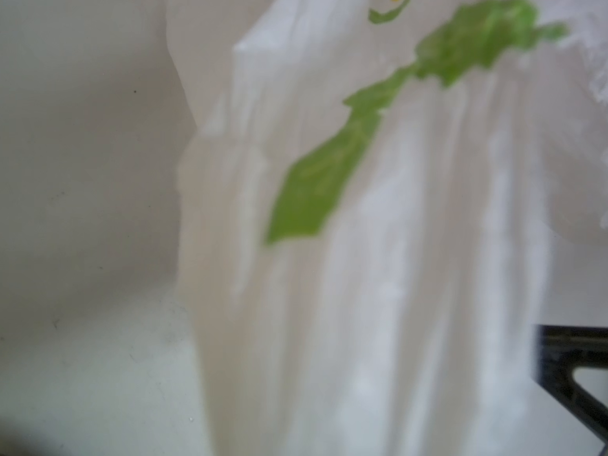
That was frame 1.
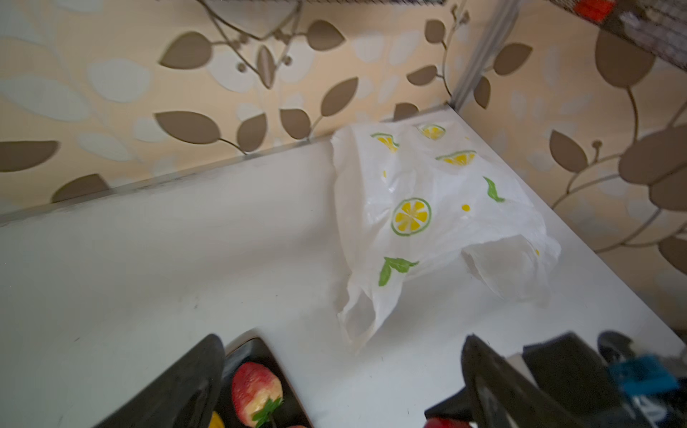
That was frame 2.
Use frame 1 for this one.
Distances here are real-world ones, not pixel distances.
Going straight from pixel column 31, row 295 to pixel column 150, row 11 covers 24.0 centimetres.
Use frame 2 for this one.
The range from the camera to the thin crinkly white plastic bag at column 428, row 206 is 34.6 centimetres.
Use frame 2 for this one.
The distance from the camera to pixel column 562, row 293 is 47.2 centimetres.
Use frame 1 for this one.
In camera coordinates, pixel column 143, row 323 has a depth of 20.3 centimetres.
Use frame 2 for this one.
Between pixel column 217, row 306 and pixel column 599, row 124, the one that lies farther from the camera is pixel column 599, row 124.
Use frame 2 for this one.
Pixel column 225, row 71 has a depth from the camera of 43.6 centimetres.
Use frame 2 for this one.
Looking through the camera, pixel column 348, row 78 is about 56.1 centimetres away.
